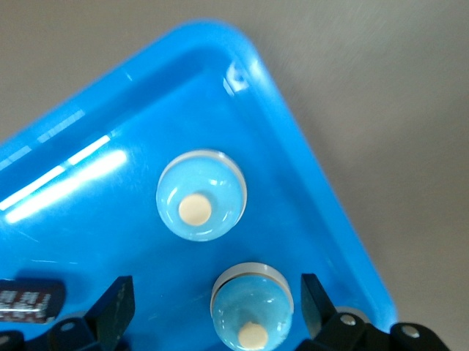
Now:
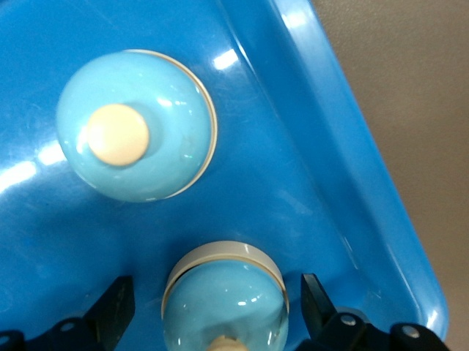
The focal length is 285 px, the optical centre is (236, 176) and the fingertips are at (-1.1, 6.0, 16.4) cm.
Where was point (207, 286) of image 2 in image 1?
[240, 291]
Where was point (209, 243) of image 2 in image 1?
[241, 263]
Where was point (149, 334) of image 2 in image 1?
[200, 323]
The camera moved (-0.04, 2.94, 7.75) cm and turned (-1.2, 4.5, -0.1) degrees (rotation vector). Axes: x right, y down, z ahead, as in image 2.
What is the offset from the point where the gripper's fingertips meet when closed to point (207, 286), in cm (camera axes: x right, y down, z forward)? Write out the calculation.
Match in image 1: (240, 291)
Lens distortion: small, but the shift is too small to rely on once the turn is undone
Depth by eye ~ 12.3 cm
Right of the camera = (x - centre x) * depth / focal length = (207 - 236) * 12.3 / 285 = -1.3 cm
Down from the camera = (y - centre y) * depth / focal length = (286 - 176) * 12.3 / 285 = 4.7 cm
From the fingertips = (right, down, depth) - fingertips = (-1.3, 4.7, 12.3) - (-1.1, 6.0, 16.4) = (-0.2, -1.3, -4.1) cm
Between the fingers? maybe
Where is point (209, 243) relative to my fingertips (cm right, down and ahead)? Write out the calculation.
Match in image 1: (241, 263)
Lens distortion: small
With the camera's turn undone = (241, 263) rotated by (1.2, -4.5, 0.1) degrees = (218, 257)
Parallax in y = 257 - 243 = 14 px
Pixels from centre = 257 - 176 = 81 px
Depth = (focal length * move down - pixels from centre * move ahead) / parallax = (285 * 2.94 - 81 * 7.75) / 14 = (837.9 - 627.75) / 14 = 210.15 / 14 = 15.0 cm
Right of the camera = (x - centre x) * depth / focal length = (209 - 236) * 15.0 / 285 = -1.4 cm
Down from the camera = (y - centre y) * depth / focal length = (243 - 176) * 15.0 / 285 = 3.5 cm
From the fingertips = (right, down, depth) - fingertips = (-1.4, 3.5, 15.0) - (-1.1, 6.0, 16.4) = (-0.3, -2.5, -1.4) cm
Between the fingers? no
